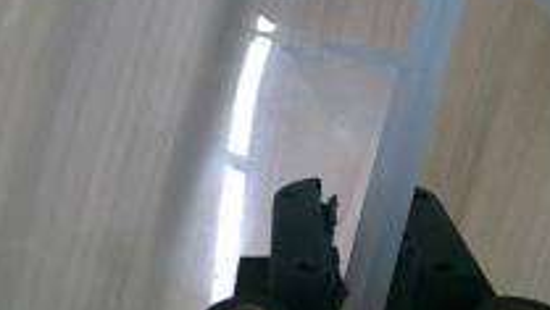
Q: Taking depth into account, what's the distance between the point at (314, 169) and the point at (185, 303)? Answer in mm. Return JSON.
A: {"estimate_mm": 61}
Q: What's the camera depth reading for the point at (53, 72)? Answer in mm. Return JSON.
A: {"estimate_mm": 195}
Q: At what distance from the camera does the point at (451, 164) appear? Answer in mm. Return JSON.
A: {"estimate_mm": 171}
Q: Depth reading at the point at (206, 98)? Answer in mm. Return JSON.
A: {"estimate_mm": 186}
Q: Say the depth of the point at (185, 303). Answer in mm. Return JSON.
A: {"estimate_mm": 185}
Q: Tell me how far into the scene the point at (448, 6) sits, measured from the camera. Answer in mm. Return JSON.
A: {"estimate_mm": 79}
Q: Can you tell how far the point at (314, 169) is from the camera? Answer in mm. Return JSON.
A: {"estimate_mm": 180}
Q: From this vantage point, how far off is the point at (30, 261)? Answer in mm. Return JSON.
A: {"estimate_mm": 194}
